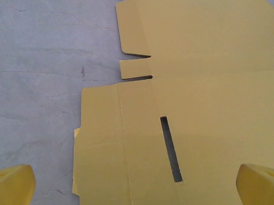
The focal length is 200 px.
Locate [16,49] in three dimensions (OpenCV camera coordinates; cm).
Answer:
(-12.6, -5.5, 20.6)

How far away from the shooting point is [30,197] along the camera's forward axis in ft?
0.30

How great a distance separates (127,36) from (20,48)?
116mm

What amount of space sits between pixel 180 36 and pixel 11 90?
191mm

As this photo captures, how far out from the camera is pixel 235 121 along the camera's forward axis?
173 millimetres

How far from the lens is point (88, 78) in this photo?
19.1 cm

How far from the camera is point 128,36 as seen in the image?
0.23 m

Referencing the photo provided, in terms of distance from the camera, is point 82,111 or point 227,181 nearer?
point 227,181

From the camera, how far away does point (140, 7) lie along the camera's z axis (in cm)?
27.6

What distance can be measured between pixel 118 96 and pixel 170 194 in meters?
0.09

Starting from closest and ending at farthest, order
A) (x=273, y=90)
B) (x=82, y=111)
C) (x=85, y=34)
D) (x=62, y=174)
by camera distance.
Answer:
1. (x=62, y=174)
2. (x=82, y=111)
3. (x=273, y=90)
4. (x=85, y=34)

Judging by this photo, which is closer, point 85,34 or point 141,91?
point 141,91

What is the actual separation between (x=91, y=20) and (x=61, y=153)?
0.569 ft

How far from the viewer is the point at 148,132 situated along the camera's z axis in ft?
0.52

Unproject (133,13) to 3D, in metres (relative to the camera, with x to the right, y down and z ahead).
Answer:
(-0.005, -0.119, 0.266)

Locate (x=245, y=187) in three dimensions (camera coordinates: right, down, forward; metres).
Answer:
(0.048, 0.037, 0.089)

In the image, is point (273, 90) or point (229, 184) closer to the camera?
point (229, 184)

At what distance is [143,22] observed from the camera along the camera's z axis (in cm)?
25.4

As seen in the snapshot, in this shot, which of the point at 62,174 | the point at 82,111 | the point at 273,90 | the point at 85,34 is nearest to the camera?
the point at 62,174

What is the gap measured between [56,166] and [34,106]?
59mm

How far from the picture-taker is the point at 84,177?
136mm

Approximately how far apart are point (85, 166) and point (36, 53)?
0.13 metres

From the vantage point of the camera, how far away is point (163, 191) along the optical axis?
5.26 inches
